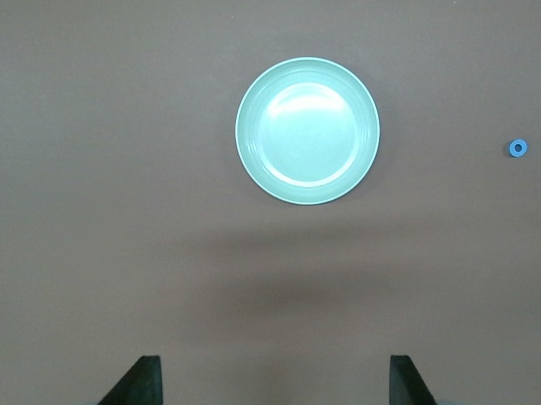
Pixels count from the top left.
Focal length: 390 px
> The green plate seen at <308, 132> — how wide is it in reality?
My estimate is 20.0 centimetres.
